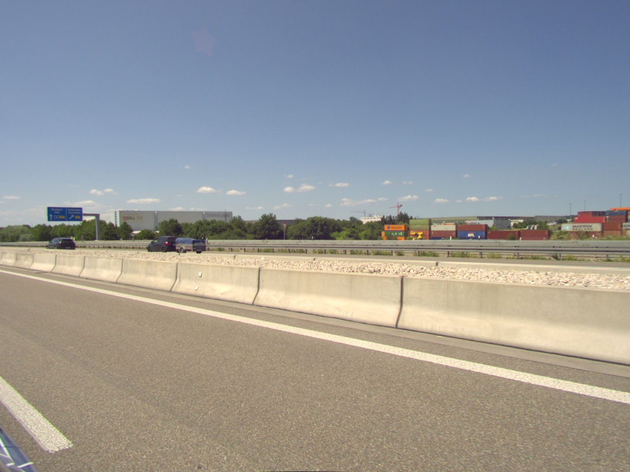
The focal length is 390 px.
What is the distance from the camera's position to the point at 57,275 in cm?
1632

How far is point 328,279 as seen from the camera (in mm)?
7399

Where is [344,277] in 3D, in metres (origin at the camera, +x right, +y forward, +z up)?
(0.54, 7.16, -0.74)

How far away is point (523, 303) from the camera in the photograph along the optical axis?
17.4ft

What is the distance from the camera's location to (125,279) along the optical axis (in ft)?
41.7

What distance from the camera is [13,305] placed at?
8879mm

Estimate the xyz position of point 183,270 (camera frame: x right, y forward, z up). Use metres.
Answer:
(-3.58, 10.64, -0.93)

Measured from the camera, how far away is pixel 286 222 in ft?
177

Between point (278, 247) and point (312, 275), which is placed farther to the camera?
point (278, 247)

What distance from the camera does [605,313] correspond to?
15.6 ft

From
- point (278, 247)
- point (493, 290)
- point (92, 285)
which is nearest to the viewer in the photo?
point (493, 290)

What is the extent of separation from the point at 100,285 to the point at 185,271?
3.76 m

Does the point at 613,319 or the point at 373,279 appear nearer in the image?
the point at 613,319

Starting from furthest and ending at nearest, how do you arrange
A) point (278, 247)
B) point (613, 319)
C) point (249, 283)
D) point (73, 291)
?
point (278, 247) > point (73, 291) > point (249, 283) > point (613, 319)

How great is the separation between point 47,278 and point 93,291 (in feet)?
20.0

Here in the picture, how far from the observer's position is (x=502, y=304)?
544 cm

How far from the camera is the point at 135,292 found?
10.6 m

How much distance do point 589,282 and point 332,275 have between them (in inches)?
154

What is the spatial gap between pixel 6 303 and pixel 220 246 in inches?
885

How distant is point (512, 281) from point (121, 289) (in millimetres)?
10491

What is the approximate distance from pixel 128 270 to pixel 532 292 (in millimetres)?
11778

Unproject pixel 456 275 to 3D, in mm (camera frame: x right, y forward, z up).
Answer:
(2409, 6769, -647)

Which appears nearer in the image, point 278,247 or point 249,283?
point 249,283
